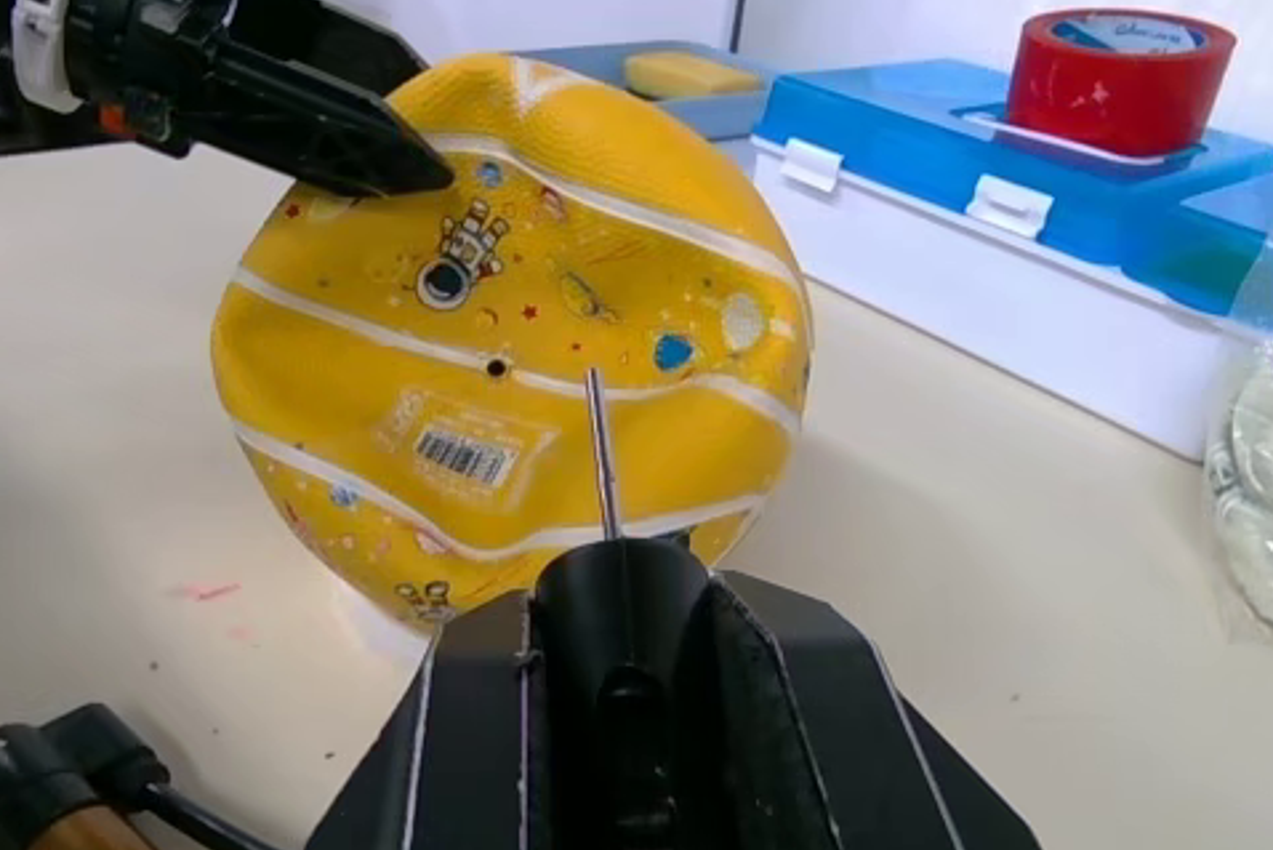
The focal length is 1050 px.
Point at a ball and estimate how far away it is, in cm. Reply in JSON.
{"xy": [520, 347], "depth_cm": 30.1}
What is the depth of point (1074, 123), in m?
0.512
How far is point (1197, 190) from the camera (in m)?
0.477
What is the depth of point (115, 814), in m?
0.251
